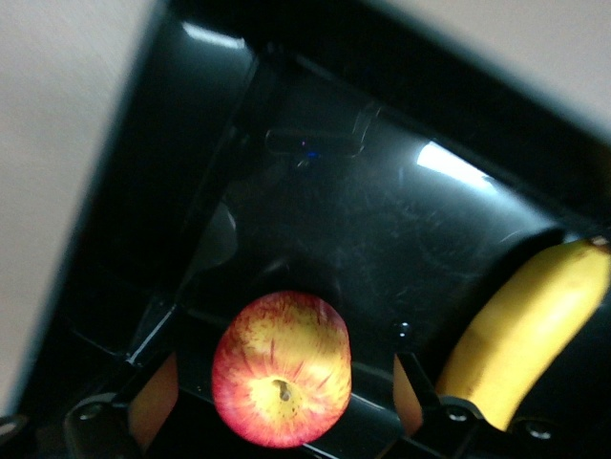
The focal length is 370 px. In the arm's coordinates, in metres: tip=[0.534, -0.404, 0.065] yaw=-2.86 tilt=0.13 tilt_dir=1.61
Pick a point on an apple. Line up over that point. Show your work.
Apple: pixel (281, 365)
Going straight down, the gripper lands at: (285, 371)
Gap right in the image ≈ -0.001 m
Gap up in the image ≈ 0.002 m
Image right, in the arm's axes = (cos(yaw), sin(yaw)) = (cos(-2.86), sin(-2.86)) = (-0.961, -0.278)
Image up, in the arm's axes = (-sin(yaw), cos(yaw)) = (0.278, -0.961)
Move = gap right * image right + gap up * image up = -0.001 * (-0.961, -0.278) + 0.002 * (0.278, -0.961) = (0.002, -0.002) m
Target = tip + move = (0.534, -0.404) + (0.002, -0.002) = (0.536, -0.406) m
Length of the move = sqrt(0.002^2 + (-0.002)^2) = 0.003 m
Lined up before moving (within 0.02 m)? 0.003 < 0.02, so yes
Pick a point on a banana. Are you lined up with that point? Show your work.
Banana: pixel (544, 305)
Going straight down, the gripper lands at: (285, 371)
Gap right in the image ≈ 0.131 m
Gap up in the image ≈ 0.017 m
Image right, in the arm's axes = (cos(yaw), sin(yaw)) = (cos(-2.86), sin(-2.86)) = (-0.961, -0.278)
Image up, in the arm's axes = (-sin(yaw), cos(yaw)) = (0.278, -0.961)
Move = gap right * image right + gap up * image up = 0.131 * (-0.961, -0.278) + 0.017 * (0.278, -0.961) = (-0.121, -0.053) m
Target = tip + move = (0.534, -0.404) + (-0.121, -0.053) = (0.413, -0.457) m
Length of the move = sqrt((-0.121)^2 + (-0.053)^2) = 0.132 m
Lined up (within 0.02 m)? 0.132 >= 0.02, so no
